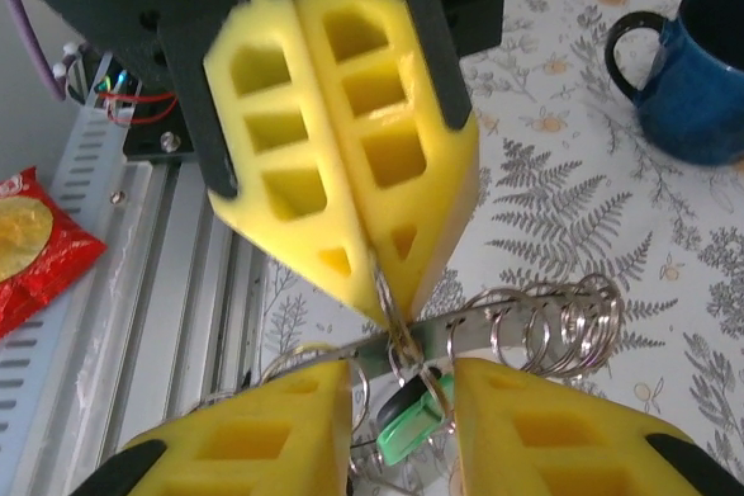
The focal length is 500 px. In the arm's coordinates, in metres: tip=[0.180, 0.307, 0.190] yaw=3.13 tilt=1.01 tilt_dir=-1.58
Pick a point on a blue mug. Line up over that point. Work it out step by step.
Blue mug: pixel (721, 86)
Going straight down, the gripper lands at: (404, 402)
Error right in the image: about 0.177 m
Error up in the image: about 0.172 m
Image right, in the arm's axes = (cos(yaw), sin(yaw)) = (cos(3.13), sin(3.13)) = (-1.000, 0.012)
Image up, in the arm's axes = (-sin(yaw), cos(yaw)) = (-0.012, -1.000)
Move = error right * image right + error up * image up = 0.177 * (-1.000, 0.012) + 0.172 * (-0.012, -1.000) = (-0.179, -0.170) m
New position = tip + move = (0.180, 0.307) + (-0.179, -0.170) = (0.001, 0.137) m
Length of the move = sqrt((-0.179)^2 + (-0.170)^2) = 0.247 m
Lined up already (within 0.02 m)? 0.247 >= 0.02, so no
